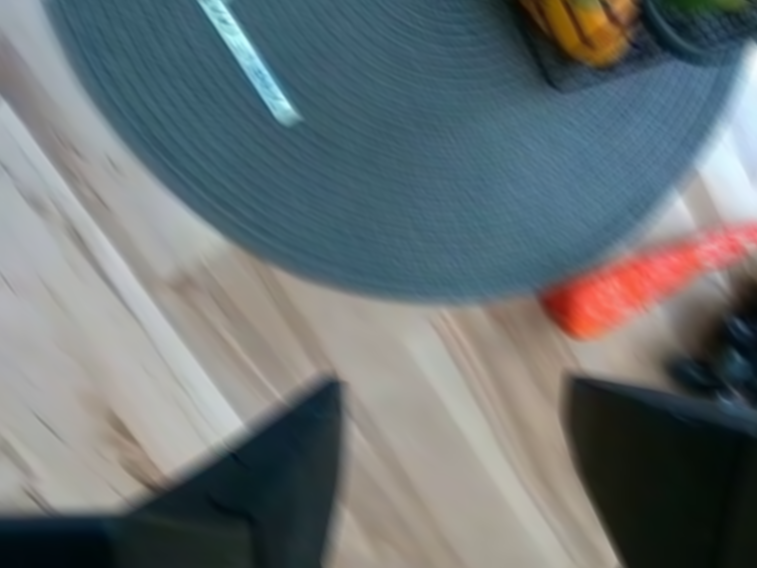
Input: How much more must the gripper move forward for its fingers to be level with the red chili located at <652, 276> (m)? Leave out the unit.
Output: 0.181
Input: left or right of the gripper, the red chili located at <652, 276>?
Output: right
